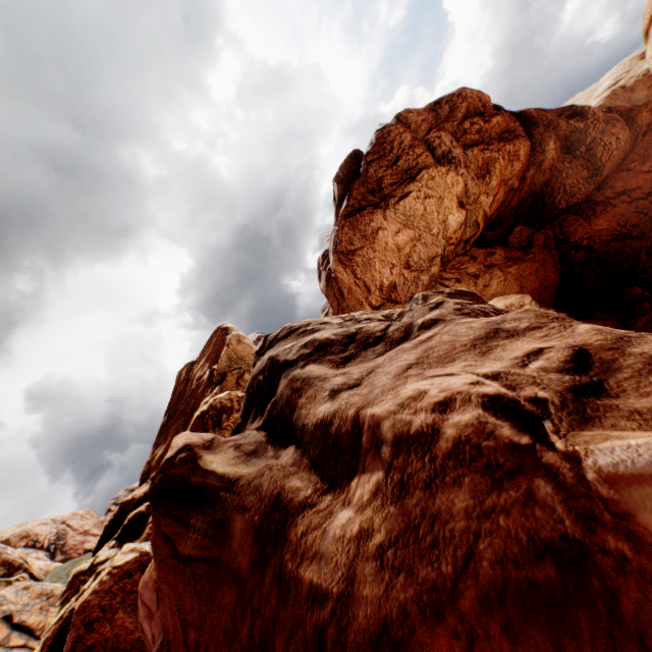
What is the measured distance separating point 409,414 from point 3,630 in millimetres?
41107

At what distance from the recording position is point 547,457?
12.3 ft

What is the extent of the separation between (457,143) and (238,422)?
94.2ft

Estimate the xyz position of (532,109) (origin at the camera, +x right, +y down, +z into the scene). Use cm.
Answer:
(1895, -1989, 2995)

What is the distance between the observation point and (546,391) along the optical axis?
4.55m

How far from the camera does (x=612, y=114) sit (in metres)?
29.1

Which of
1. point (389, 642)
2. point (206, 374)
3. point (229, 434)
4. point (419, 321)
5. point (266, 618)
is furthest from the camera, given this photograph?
point (206, 374)

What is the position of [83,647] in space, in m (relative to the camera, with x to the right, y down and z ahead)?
(-9.39, 12.42, 12.60)

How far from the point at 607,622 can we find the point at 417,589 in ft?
5.77

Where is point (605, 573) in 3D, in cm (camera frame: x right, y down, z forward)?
(260, 230, 303)

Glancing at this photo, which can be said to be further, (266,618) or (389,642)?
(266,618)

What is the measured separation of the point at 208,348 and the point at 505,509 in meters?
27.7

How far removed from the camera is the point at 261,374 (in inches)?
466

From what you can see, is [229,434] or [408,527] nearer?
[408,527]

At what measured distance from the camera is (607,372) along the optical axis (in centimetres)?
497

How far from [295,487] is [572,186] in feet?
119

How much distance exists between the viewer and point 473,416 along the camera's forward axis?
457cm

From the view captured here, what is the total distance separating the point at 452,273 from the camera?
1296 inches

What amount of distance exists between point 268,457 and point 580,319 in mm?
39621

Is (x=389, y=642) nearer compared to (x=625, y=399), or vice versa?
(x=389, y=642)

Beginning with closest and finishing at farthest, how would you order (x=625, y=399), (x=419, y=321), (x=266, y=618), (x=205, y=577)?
1. (x=625, y=399)
2. (x=266, y=618)
3. (x=205, y=577)
4. (x=419, y=321)

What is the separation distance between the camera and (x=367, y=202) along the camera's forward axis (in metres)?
30.8

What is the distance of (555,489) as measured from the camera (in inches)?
140
